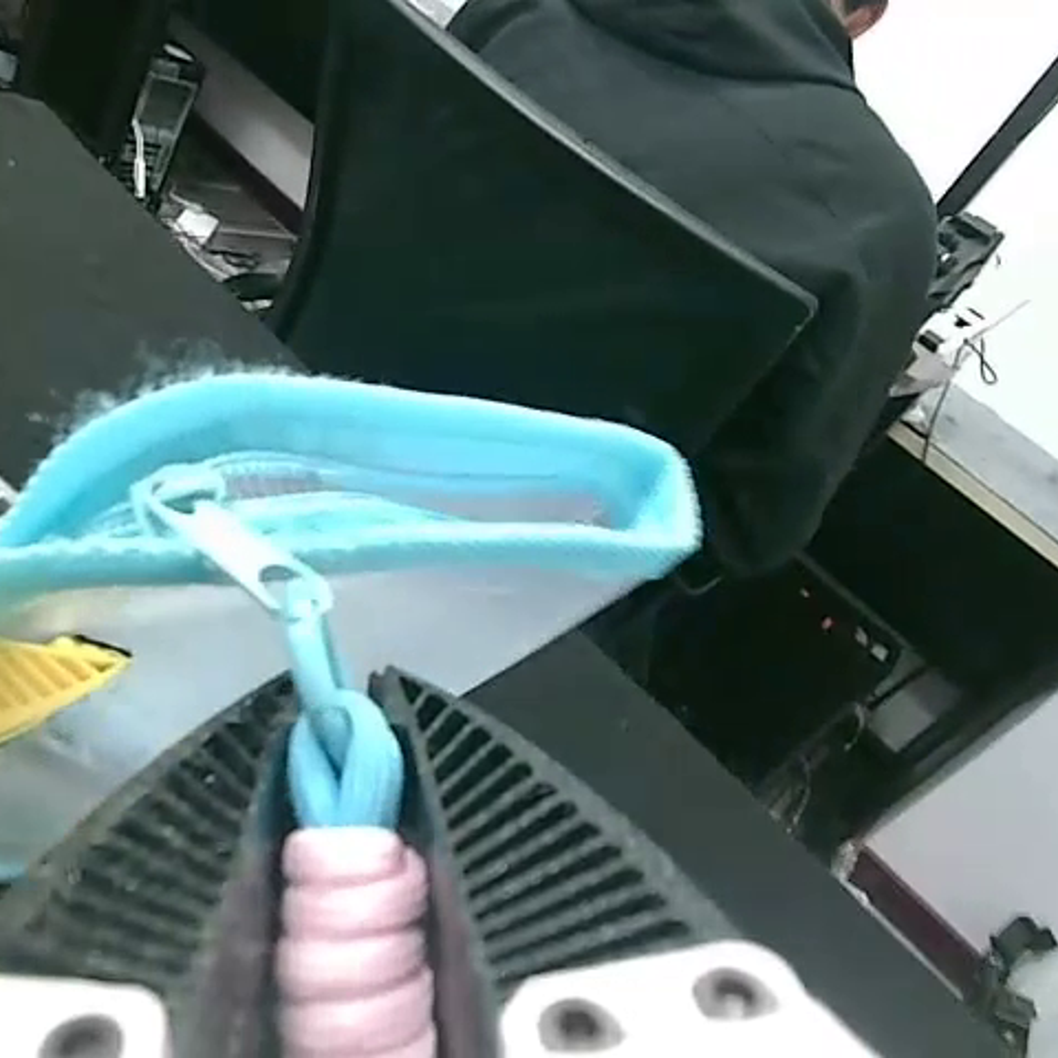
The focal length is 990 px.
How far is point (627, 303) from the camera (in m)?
0.686
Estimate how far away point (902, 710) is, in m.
1.499
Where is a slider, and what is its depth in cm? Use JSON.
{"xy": [225, 543], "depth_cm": 14.5}
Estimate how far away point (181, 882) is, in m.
0.088
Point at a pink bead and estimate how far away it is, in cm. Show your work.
Pixel: (347, 926)
Edges: (278, 943), (424, 943)
Size in pixels = 424 − 278 = 146 px
Real size ≈ 1.5 cm
Distance from the camera = focal length × real size / size in pixels = 990 × 1.5 / 146 = 10.2 cm
